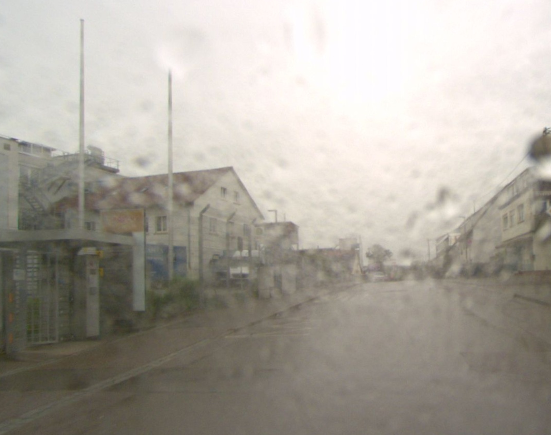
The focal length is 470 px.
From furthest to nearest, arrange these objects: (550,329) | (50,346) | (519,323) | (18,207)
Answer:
(18,207) > (50,346) > (519,323) > (550,329)

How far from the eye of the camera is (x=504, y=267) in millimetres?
41360

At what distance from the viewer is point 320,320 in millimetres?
13674

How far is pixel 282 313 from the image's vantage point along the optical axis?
633 inches

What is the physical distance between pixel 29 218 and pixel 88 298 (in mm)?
40715

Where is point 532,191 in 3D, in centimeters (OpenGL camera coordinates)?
(1940, 205, -3253)

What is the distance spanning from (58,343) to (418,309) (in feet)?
31.1

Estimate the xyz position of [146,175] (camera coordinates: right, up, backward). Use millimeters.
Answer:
(-11837, 3831, -50763)

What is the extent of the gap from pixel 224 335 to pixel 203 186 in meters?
32.8

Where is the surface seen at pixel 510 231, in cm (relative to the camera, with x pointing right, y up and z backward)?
(2133, -115, -3923)

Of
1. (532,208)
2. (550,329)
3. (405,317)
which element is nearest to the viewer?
(550,329)

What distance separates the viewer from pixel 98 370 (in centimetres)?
899

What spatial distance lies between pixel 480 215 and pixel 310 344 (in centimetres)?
6003

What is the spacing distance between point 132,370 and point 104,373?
1.42 ft

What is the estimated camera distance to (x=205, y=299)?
16451 millimetres

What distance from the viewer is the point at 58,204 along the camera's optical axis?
4618 cm

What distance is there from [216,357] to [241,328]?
140 inches

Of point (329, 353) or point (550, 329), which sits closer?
point (329, 353)

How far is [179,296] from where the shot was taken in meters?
15.8

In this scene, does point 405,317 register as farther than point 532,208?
No

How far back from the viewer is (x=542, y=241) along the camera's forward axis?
32.1m

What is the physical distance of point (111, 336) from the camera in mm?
12725

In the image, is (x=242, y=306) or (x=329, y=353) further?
(x=242, y=306)
